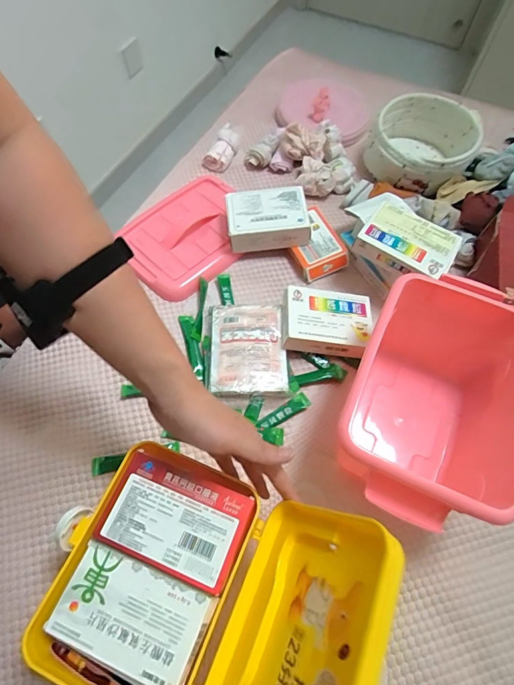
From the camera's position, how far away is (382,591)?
265 mm

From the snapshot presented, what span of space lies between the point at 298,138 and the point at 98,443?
659mm

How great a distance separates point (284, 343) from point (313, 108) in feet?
1.949

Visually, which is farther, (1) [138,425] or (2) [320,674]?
(1) [138,425]

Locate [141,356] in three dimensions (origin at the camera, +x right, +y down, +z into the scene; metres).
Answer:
(-0.101, 0.012, 0.344)

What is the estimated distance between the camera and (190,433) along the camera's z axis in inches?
13.87

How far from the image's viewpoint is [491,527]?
51.8 centimetres

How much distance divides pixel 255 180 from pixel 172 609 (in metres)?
0.759

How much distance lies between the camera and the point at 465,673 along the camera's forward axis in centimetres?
45.1

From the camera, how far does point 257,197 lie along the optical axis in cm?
69.4

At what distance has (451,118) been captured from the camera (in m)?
0.790

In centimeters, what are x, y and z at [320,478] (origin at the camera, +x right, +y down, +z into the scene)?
(8.7, 18.7, 54.0)

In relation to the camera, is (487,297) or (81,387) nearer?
(487,297)

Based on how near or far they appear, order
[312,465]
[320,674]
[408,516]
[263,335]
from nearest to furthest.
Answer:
[320,674] → [408,516] → [312,465] → [263,335]

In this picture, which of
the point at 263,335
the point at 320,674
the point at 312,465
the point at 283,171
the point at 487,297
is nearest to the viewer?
the point at 320,674

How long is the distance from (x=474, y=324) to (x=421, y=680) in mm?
420

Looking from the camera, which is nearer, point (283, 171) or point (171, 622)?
point (171, 622)

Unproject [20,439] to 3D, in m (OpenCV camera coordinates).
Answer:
(-0.337, 0.138, 0.556)

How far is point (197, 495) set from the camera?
0.396 m

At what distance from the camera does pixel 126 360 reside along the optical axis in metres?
0.346

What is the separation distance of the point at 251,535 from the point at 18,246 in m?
0.334

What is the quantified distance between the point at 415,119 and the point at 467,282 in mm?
502

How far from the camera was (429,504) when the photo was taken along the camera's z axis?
1.338 feet
